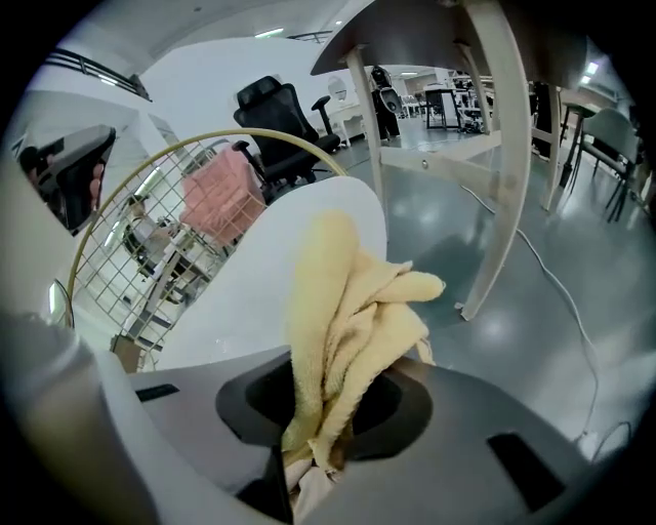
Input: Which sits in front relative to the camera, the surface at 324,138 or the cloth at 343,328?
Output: The cloth at 343,328
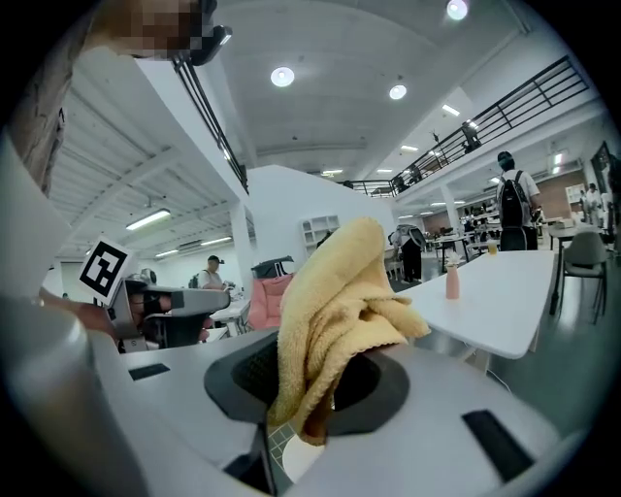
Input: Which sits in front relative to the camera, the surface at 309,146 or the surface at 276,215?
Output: The surface at 276,215
